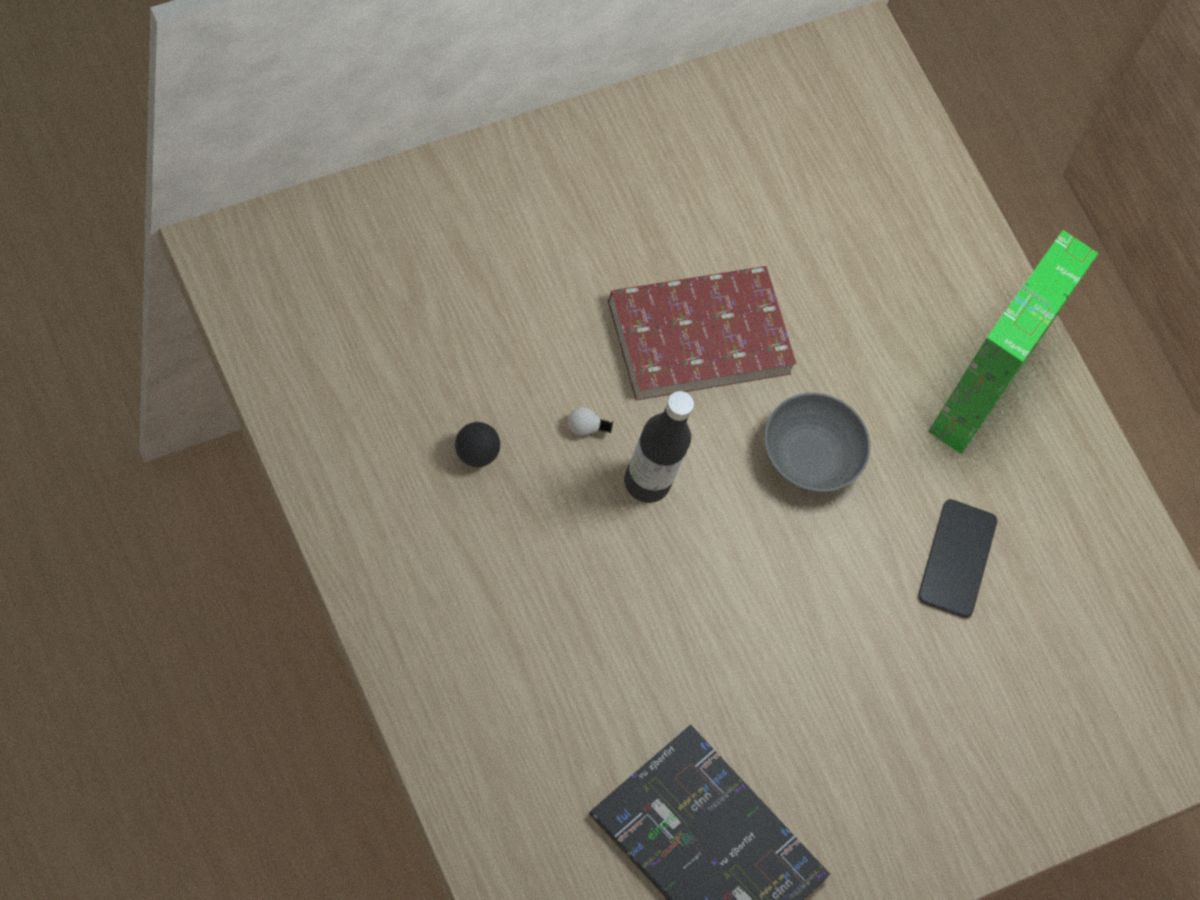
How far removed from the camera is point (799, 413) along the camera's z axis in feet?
11.867

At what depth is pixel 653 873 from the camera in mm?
3344

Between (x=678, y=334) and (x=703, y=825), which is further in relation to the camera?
(x=678, y=334)

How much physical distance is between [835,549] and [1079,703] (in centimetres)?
35.6

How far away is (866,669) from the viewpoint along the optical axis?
350.8cm

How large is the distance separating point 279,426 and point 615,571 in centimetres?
45.2

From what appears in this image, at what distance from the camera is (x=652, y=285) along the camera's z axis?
11.962ft

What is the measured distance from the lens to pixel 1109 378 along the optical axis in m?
4.572

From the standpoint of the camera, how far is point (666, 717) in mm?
3441

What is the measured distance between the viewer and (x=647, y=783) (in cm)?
338.8

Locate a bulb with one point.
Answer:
[587, 422]

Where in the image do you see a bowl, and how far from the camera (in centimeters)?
[817,442], 362.2 centimeters

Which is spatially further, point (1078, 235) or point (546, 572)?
point (1078, 235)

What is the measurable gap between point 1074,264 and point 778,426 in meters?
0.424

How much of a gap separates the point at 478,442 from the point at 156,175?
51.0cm

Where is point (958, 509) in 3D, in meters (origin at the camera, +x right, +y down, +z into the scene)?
(0.454, 0.075, 3.609)

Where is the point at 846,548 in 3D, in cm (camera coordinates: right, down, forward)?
(30.9, 12.3, 357.1)

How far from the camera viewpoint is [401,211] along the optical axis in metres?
3.669

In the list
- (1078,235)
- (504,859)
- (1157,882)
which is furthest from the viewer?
(1078,235)
